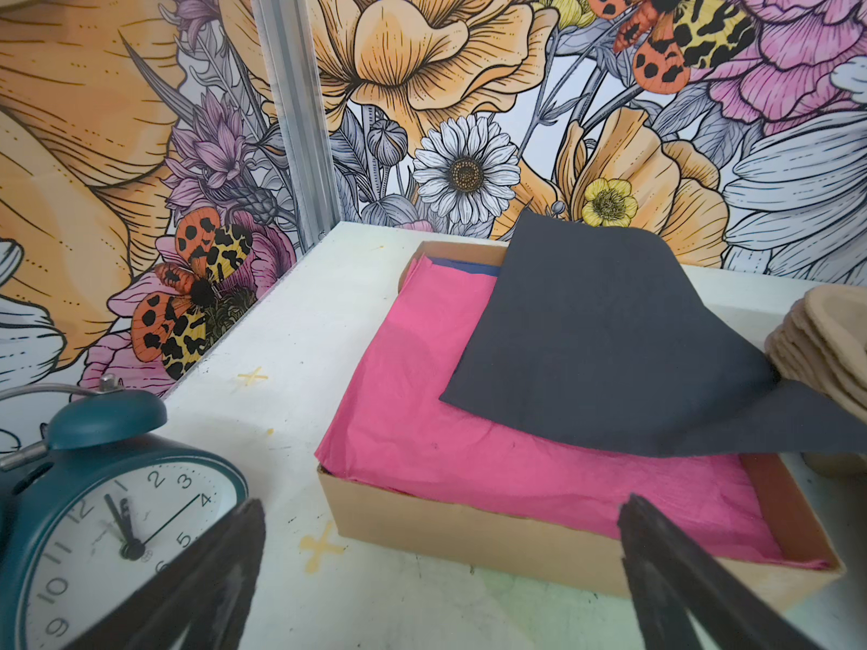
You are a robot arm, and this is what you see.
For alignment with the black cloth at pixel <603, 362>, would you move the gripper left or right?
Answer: right
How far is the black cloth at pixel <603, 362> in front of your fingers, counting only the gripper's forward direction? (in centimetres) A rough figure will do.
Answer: 13
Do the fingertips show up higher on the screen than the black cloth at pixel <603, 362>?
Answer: no
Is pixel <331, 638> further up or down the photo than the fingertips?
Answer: down
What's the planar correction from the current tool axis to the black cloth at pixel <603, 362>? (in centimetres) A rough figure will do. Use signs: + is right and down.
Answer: 10, 4
